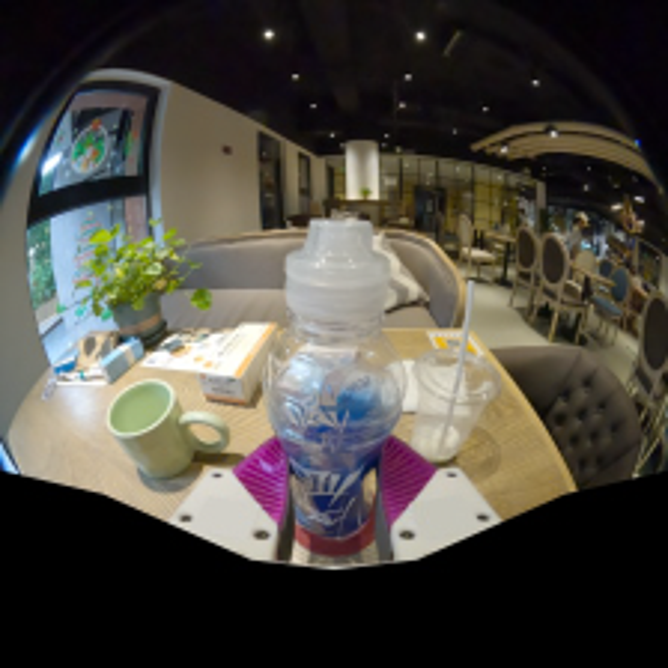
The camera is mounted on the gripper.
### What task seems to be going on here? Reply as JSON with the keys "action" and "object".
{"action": "gripping or holding", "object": "clear bottle"}

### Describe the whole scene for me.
This is a wide fisheye view of a café-like room with a dark ceiling, small spotlights and many chairs in the background. In front is a wooden table with a mug, a clear cup with a straw, a leafy potted plant and some boxes on it. A gripper with purple pads is around a clear bottle in the middle, and a grey padded seat sits behind the table.

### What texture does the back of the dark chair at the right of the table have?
It has a tufted, button-dimpled texture.

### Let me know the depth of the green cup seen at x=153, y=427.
about 19.4 centimeters

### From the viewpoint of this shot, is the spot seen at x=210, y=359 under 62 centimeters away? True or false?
true

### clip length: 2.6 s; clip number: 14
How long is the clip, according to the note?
2.6 s

